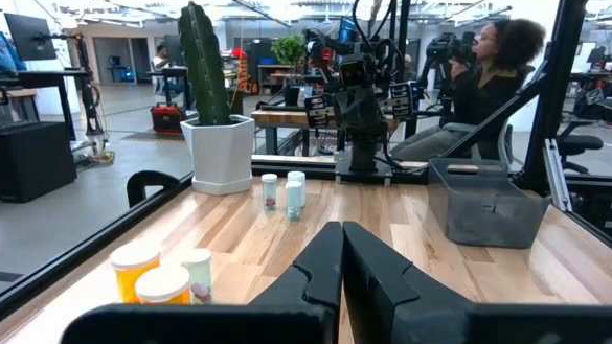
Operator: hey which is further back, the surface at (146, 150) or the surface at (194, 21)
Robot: surface at (146, 150)
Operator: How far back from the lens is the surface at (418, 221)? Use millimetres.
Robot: 575
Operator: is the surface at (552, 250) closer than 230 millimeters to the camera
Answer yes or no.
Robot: no
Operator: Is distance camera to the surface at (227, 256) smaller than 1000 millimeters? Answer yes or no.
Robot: yes
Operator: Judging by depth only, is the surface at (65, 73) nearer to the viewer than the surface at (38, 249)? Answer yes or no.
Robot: no
